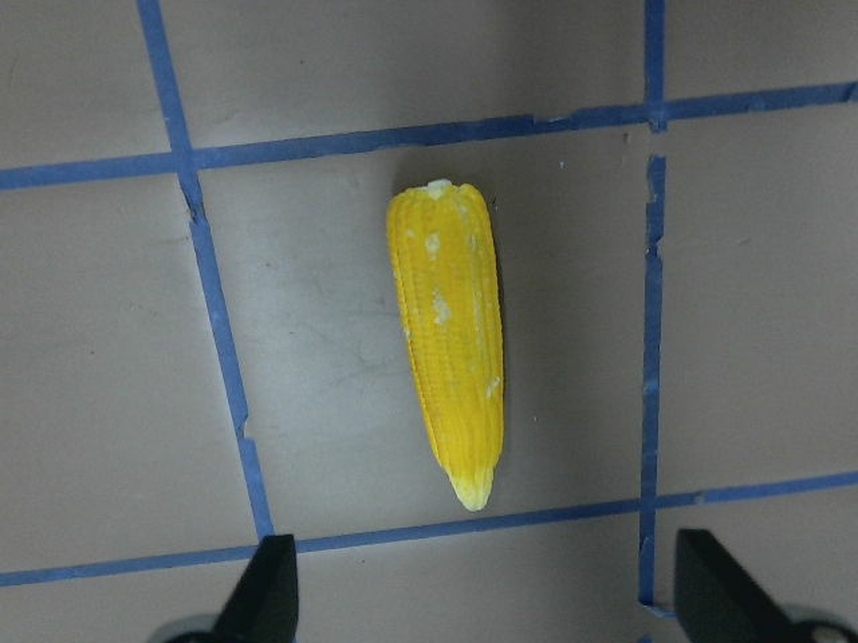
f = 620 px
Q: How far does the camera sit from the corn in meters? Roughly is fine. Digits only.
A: 0.28
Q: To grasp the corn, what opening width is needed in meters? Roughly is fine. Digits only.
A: 0.05
